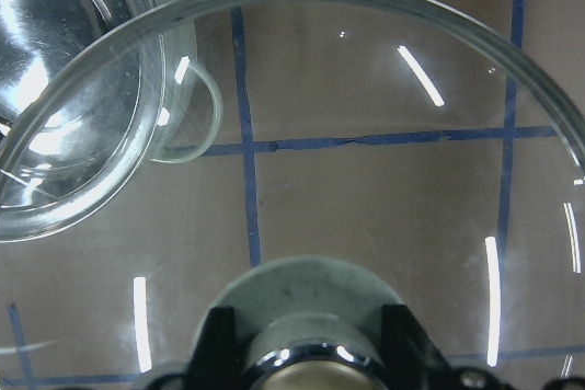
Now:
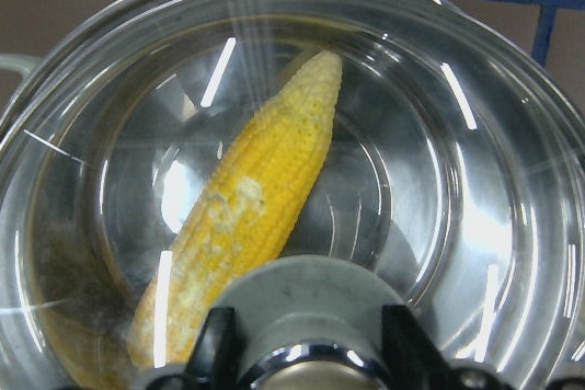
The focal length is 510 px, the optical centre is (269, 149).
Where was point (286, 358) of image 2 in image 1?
moved
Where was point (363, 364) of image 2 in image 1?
moved
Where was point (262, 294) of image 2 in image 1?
moved
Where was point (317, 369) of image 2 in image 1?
moved
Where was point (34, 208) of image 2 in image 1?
out of view
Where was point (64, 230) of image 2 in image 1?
out of view
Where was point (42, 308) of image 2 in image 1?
out of view
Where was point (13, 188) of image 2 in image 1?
out of view
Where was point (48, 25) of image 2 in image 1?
out of view
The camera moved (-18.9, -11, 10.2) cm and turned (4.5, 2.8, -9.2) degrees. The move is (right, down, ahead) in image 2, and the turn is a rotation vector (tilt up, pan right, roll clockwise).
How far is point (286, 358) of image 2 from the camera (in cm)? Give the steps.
In image 1: it moved, so can't triangulate
Estimated depth ≈ 12.5 cm
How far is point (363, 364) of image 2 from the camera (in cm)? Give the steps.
In image 1: it moved, so can't triangulate
Estimated depth ≈ 12.5 cm
